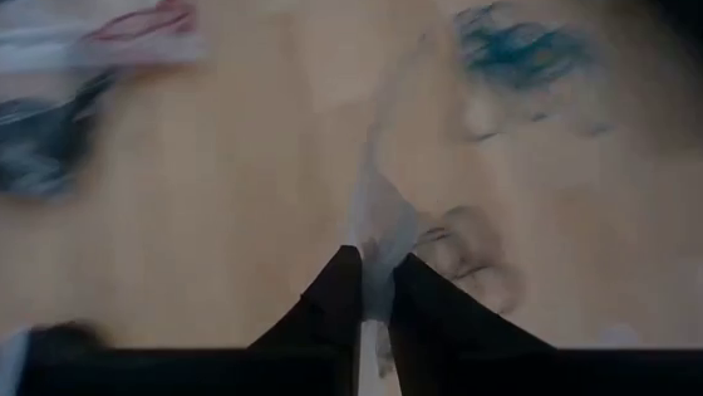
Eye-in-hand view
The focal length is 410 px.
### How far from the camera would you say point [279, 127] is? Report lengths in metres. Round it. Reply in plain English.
Point [279, 127] lies at roughly 0.33 metres from the camera.

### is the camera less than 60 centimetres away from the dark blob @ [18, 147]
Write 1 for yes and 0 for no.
1

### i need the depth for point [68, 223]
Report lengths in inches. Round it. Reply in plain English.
From the lens, point [68, 223] is about 12 inches away.

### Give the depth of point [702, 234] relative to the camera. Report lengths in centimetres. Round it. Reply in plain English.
Looking through the camera, point [702, 234] is about 33 centimetres away.

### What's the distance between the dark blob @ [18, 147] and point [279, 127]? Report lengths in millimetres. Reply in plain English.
Point [279, 127] lies at a distance from the dark blob @ [18, 147] of about 192 millimetres.

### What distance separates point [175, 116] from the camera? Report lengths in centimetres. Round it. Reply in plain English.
From the lens, point [175, 116] is about 33 centimetres away.

